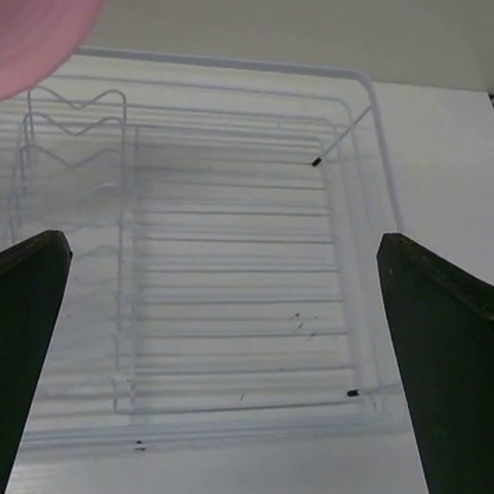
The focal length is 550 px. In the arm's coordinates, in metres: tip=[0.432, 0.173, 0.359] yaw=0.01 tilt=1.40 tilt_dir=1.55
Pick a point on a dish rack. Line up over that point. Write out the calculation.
Dish rack: pixel (217, 192)
Going straight down, the gripper lands at: (160, 408)
Gap right in the image ≈ 0.041 m
Gap up in the image ≈ 0.203 m
Image right, in the arm's axes = (cos(yaw), sin(yaw)) = (cos(0.01), sin(0.01)) = (1.000, 0.010)
Image up, in the arm's axes = (-sin(yaw), cos(yaw)) = (-0.010, 1.000)
Move = gap right × image right + gap up × image up = 0.041 × (1.000, 0.010) + 0.203 × (-0.010, 1.000) = (0.039, 0.203) m
New position = tip + move = (0.432, 0.173) + (0.039, 0.203) = (0.471, 0.376) m
Distance to move = √(0.039² + 0.203²) = 0.207 m
Lined up before moving (within 0.02 m)? 0.207 ≥ 0.02, so no
